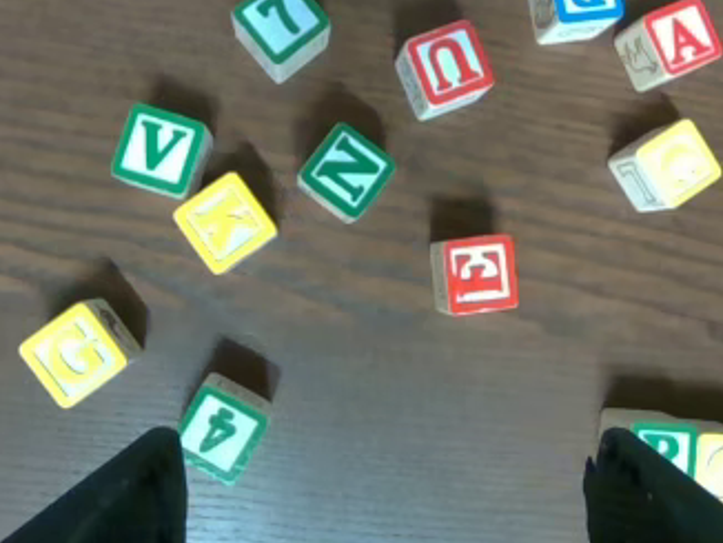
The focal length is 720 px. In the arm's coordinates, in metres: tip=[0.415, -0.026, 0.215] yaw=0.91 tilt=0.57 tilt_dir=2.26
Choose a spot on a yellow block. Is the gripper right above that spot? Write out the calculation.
Yellow block: pixel (222, 218)
Spot straight below the gripper: (307, 342)
Offset right in the image ≈ -0.036 m
Offset up in the image ≈ 0.051 m
Image right, in the arm's axes = (cos(yaw), sin(yaw)) = (cos(0.91), sin(0.91)) = (0.614, 0.790)
Image up, in the arm's axes = (-sin(yaw), cos(yaw)) = (-0.790, 0.614)
Move = offset right × image right + offset up × image up = -0.036 × (0.614, 0.790) + 0.051 × (-0.790, 0.614) = (-0.062, 0.003) m
New position = tip + move = (0.415, -0.026) + (-0.062, 0.003) = (0.353, -0.023) m
Length of the move = √((-0.062)² + 0.003²) = 0.062 m
Lined up (within 0.02 m)? 0.062 ≥ 0.02, so no
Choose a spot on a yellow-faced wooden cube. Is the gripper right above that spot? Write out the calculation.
Yellow-faced wooden cube: pixel (83, 346)
Spot straight below the gripper: (307, 342)
Offset right in the image ≈ -0.086 m
Offset up in the image ≈ 0.000 m
Image right, in the arm's axes = (cos(yaw), sin(yaw)) = (cos(0.91), sin(0.91)) = (0.614, 0.790)
Image up, in the arm's axes = (-sin(yaw), cos(yaw)) = (-0.790, 0.614)
Move = offset right × image right + offset up × image up = -0.086 × (0.614, 0.790) + 0.000 × (-0.790, 0.614) = (-0.053, -0.068) m
New position = tip + move = (0.415, -0.026) + (-0.053, -0.068) = (0.362, -0.094) m
Length of the move = √((-0.053)² + (-0.068)²) = 0.086 m
Lined up (within 0.02 m)? 0.086 ≥ 0.02, so no
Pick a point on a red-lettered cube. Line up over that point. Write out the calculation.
Red-lettered cube: pixel (444, 67)
Spot straight below the gripper: (307, 342)
Offset right in the image ≈ 0.052 m
Offset up in the image ≈ 0.115 m
Image right, in the arm's axes = (cos(yaw), sin(yaw)) = (cos(0.91), sin(0.91)) = (0.614, 0.790)
Image up, in the arm's axes = (-sin(yaw), cos(yaw)) = (-0.790, 0.614)
Move = offset right × image right + offset up × image up = 0.052 × (0.614, 0.790) + 0.115 × (-0.790, 0.614) = (-0.059, 0.112) m
New position = tip + move = (0.415, -0.026) + (-0.059, 0.112) = (0.356, 0.086) m
Length of the move = √((-0.059)² + 0.112²) = 0.127 m
Lined up already (within 0.02 m)? 0.127 ≥ 0.02, so no
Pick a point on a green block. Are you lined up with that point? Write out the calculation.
Green block: pixel (349, 169)
Spot straight below the gripper: (307, 342)
Offset right in the image ≈ 0.013 m
Offset up in the image ≈ 0.071 m
Image right, in the arm's axes = (cos(yaw), sin(yaw)) = (cos(0.91), sin(0.91)) = (0.614, 0.790)
Image up, in the arm's axes = (-sin(yaw), cos(yaw)) = (-0.790, 0.614)
Move = offset right × image right + offset up × image up = 0.013 × (0.614, 0.790) + 0.071 × (-0.790, 0.614) = (-0.048, 0.054) m
New position = tip + move = (0.415, -0.026) + (-0.048, 0.054) = (0.367, 0.028) m
Length of the move = √((-0.048)² + 0.054²) = 0.072 m
Lined up (within 0.02 m)? 0.072 ≥ 0.02, so no
